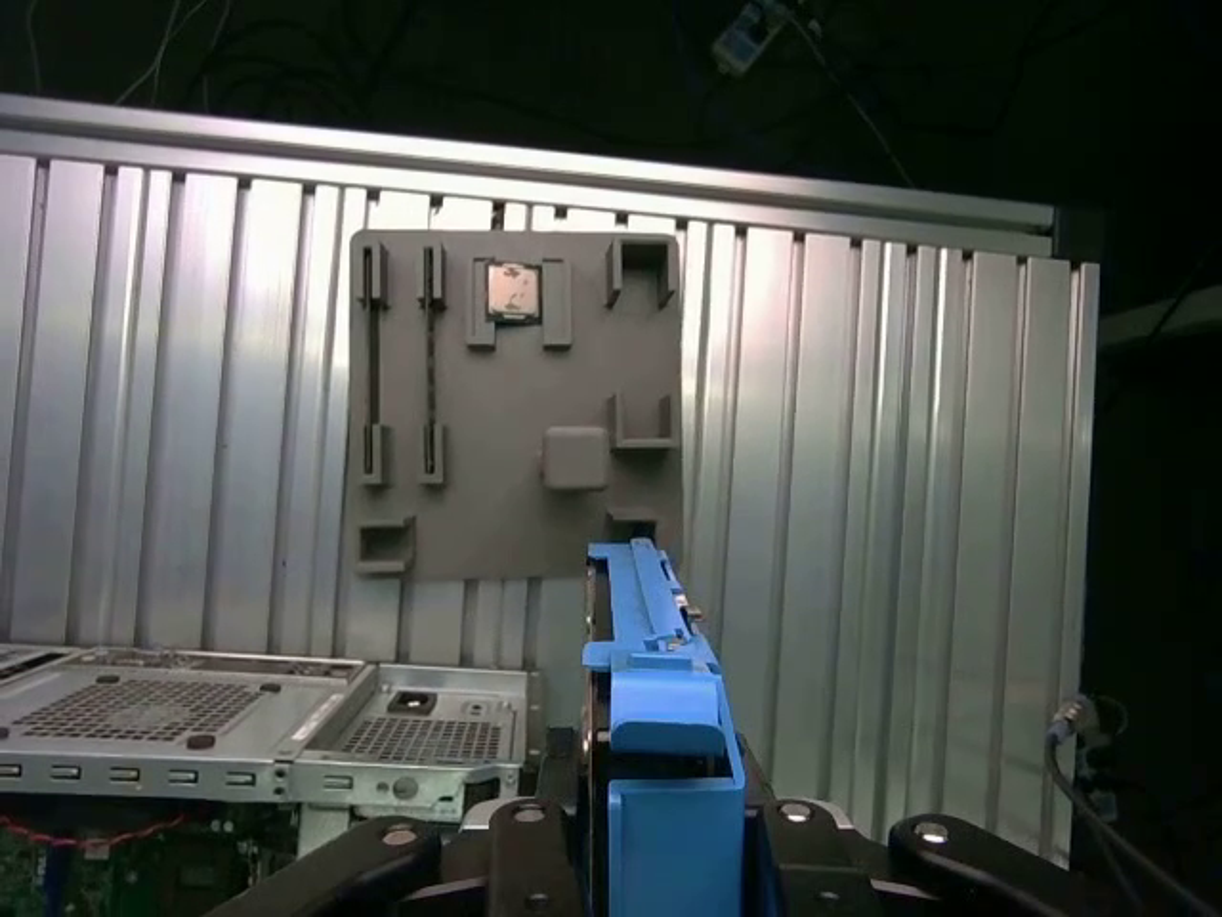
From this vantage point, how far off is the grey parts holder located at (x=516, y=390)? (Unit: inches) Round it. Its depth is about 19 in.
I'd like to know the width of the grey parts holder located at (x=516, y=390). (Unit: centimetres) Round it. About 20 cm.
